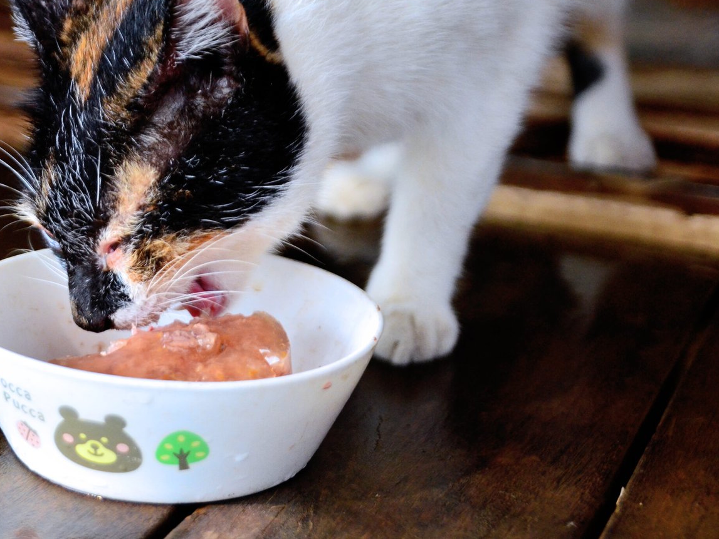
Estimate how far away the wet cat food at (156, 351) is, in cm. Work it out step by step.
Opposite edges: (51, 361), (290, 349)
Physical size ≈ 6.9 cm
Size in pixels = sqrt((290 - 51)^2 + (361 - 349)^2) = 239 px
Focal length ≈ 2550 px
Distance from the camera = focal length * physical size / size in pixels = 2550 * 6.9 / 239 = 73.6 cm
